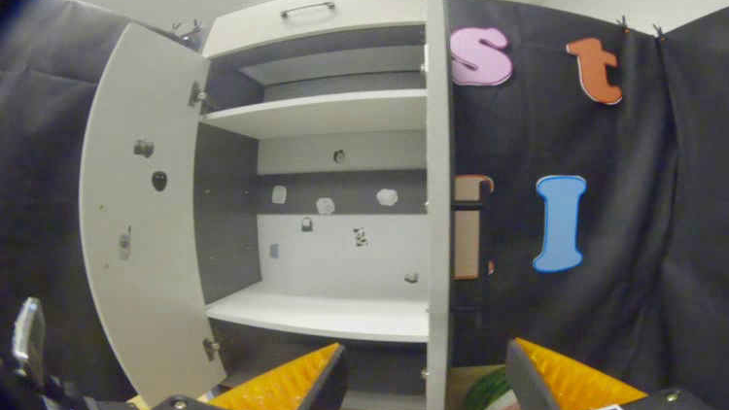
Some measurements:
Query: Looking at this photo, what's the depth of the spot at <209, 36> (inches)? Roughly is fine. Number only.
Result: 21
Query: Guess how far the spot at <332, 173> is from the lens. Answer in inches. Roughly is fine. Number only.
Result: 31
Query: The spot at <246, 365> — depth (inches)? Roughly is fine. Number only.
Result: 26
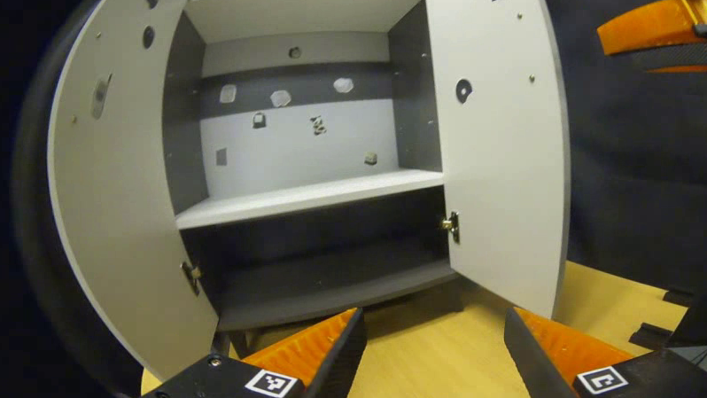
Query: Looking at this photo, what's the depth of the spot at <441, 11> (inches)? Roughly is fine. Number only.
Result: 15
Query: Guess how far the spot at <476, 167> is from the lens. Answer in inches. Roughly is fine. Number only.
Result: 15
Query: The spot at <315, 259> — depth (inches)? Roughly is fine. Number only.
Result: 26
